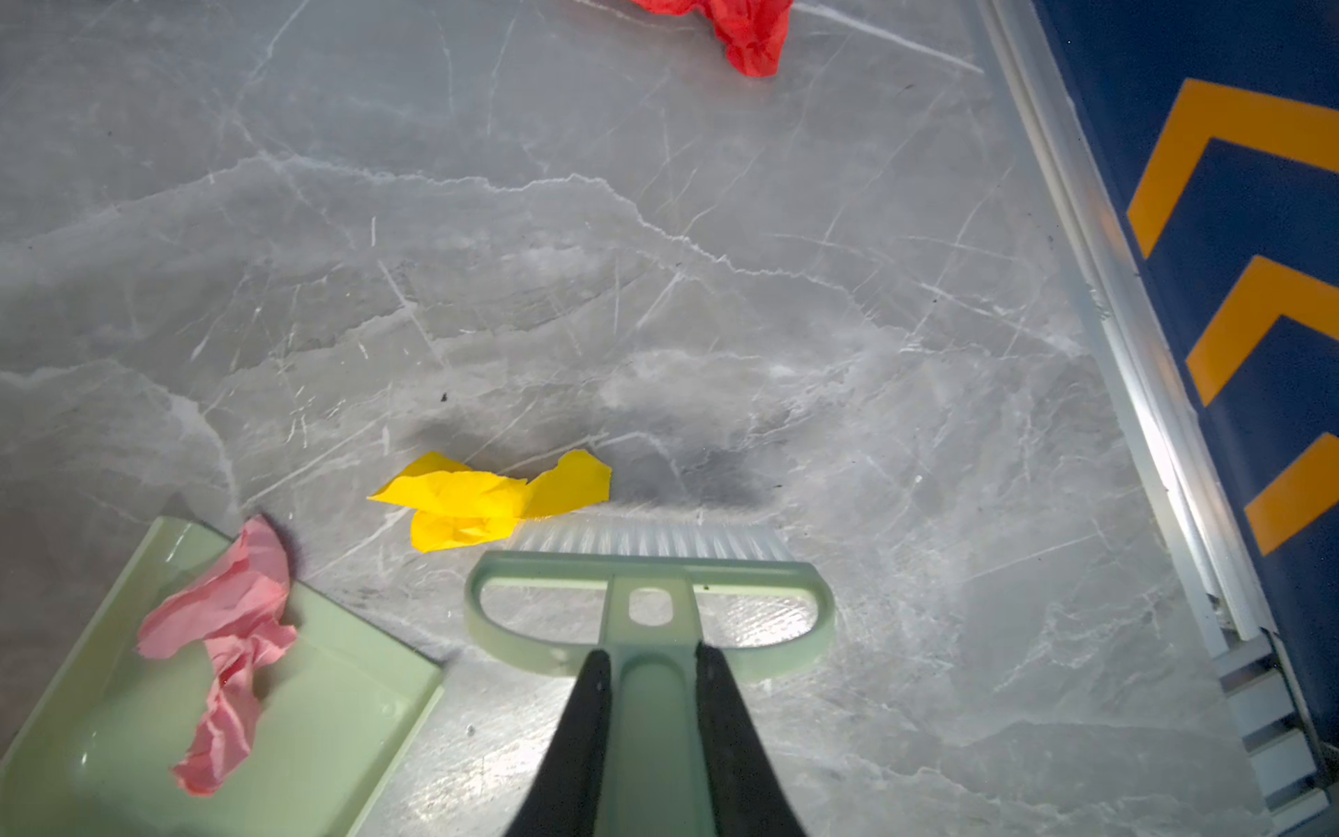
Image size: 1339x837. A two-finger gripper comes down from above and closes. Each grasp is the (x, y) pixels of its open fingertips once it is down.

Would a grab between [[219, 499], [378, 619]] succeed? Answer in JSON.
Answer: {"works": false, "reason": "slips"}

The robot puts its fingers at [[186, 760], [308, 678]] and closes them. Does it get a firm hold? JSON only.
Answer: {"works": true}

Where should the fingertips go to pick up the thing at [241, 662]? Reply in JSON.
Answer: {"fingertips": [[164, 718], [323, 691]]}

